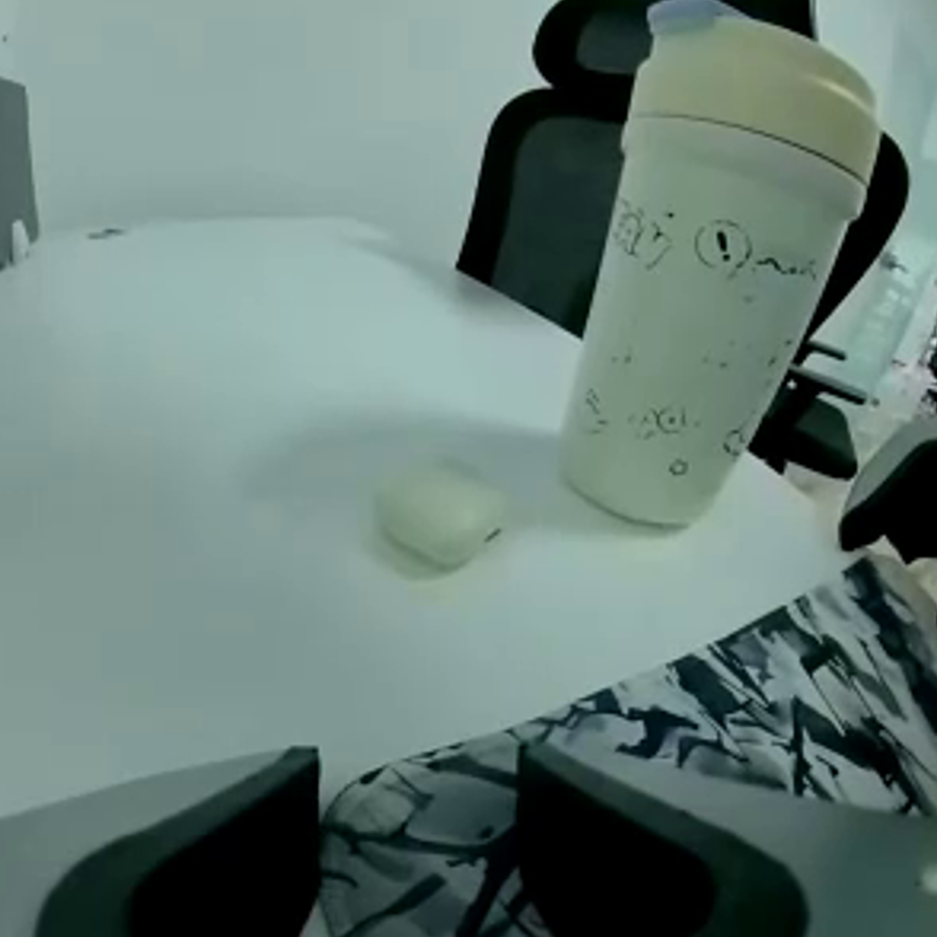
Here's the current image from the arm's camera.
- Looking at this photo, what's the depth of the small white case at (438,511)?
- 16.5 centimetres
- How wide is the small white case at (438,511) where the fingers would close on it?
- 4.3 centimetres
